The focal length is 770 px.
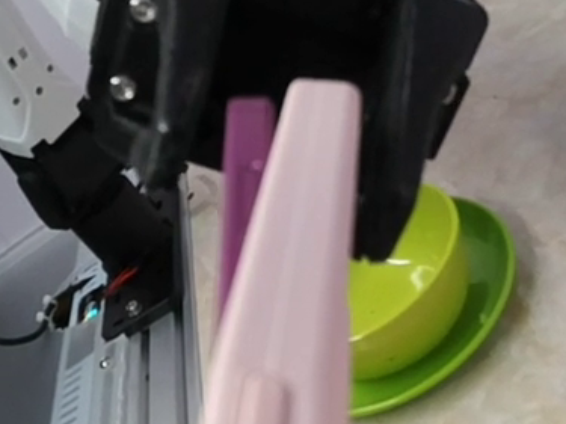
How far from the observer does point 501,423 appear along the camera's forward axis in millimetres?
322

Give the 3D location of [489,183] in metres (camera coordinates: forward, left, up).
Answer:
(0.454, -0.124, 0.017)

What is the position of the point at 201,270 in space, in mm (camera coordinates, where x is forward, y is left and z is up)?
(573, 61, -44)

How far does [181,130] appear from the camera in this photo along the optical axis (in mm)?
134

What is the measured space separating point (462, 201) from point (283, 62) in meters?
0.24

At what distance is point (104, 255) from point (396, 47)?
476 mm

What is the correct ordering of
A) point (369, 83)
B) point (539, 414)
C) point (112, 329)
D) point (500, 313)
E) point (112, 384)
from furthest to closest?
point (112, 329)
point (112, 384)
point (500, 313)
point (539, 414)
point (369, 83)

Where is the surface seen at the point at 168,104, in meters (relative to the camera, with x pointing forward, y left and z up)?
(0.136, 0.020, 0.019)

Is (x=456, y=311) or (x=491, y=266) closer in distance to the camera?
(x=456, y=311)

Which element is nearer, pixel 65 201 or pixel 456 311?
pixel 456 311

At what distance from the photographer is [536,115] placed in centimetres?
47.7

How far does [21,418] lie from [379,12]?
18.71 inches

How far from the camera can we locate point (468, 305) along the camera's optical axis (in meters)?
0.37

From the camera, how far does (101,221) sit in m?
0.59

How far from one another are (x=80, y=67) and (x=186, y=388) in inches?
15.47

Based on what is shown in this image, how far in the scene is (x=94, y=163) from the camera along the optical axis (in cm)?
56.7

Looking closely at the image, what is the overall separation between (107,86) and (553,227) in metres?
0.28

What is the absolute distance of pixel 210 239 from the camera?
0.60 meters

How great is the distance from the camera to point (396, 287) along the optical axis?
1.355ft

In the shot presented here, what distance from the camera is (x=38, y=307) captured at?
69.2cm

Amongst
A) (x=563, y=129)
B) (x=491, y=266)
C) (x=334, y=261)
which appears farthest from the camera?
(x=563, y=129)

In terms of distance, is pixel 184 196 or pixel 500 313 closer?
pixel 500 313

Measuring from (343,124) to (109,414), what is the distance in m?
0.43
